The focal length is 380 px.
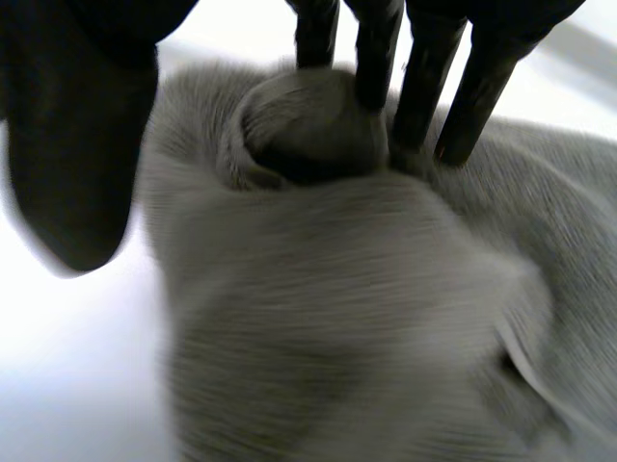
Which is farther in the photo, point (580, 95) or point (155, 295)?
point (580, 95)

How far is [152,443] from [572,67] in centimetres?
60.5

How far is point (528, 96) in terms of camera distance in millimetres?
444

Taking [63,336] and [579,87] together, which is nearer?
[63,336]

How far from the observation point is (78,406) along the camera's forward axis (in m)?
0.296

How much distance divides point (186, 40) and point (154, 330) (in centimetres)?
31.4

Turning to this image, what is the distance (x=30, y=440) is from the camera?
0.286 metres

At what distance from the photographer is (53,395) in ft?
0.974

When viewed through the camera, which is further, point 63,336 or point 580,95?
point 580,95

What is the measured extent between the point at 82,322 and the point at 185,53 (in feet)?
0.971

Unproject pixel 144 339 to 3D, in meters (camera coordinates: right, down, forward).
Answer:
(-0.135, 0.093, 0.316)

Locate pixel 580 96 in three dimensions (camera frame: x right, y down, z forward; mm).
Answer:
(331, -158, 452)

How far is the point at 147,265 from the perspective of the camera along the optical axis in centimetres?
33.7

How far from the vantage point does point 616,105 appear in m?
0.453

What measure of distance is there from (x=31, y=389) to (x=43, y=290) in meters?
0.079

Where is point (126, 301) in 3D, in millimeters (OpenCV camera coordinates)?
(-153, 64, 325)

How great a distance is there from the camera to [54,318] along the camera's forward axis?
0.315 metres

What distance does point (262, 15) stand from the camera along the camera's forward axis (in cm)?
44.6

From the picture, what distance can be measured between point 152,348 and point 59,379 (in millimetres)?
74

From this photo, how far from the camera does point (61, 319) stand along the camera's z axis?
315 mm

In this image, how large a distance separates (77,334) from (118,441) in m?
0.091
